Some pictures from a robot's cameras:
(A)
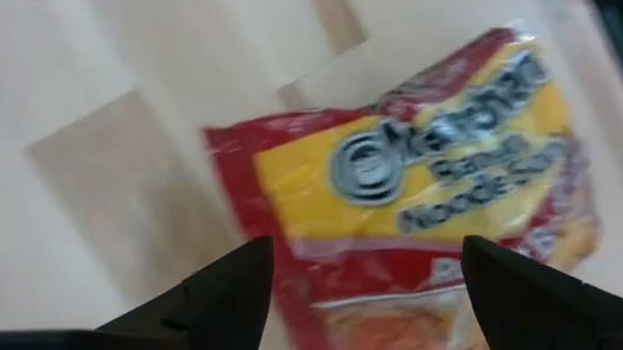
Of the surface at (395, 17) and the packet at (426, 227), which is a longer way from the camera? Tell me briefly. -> The surface at (395, 17), by depth.
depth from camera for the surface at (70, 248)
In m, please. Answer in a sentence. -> I'd estimate 0.142 m.
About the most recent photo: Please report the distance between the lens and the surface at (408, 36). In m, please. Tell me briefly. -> Around 0.149 m.
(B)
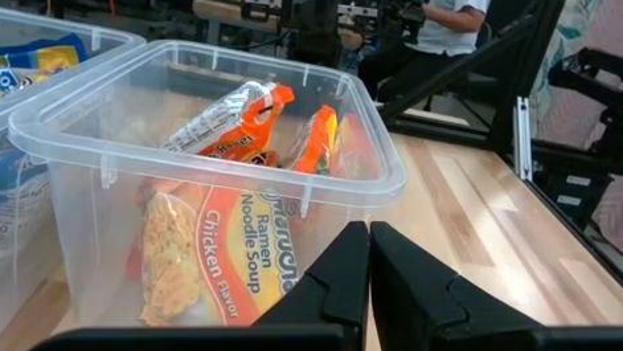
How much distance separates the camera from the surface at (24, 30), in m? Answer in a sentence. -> The depth is 0.392 m.
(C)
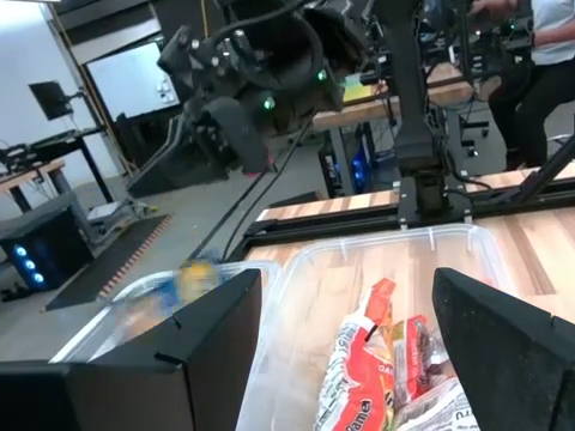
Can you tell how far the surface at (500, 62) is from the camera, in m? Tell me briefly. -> Approximately 1.911 m.
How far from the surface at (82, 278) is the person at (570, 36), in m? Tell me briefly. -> Approximately 3.563 m.
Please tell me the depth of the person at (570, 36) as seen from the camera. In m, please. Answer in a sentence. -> The depth is 1.629 m.
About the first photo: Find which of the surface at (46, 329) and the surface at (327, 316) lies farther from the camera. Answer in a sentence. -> It would be the surface at (46, 329).
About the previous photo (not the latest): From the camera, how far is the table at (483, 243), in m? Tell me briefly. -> Looks like 0.477 m.
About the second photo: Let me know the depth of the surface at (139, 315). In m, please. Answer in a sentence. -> I'd say 0.281 m.
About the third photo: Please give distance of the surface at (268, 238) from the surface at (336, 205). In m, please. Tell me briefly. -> Best guess: 0.189 m.
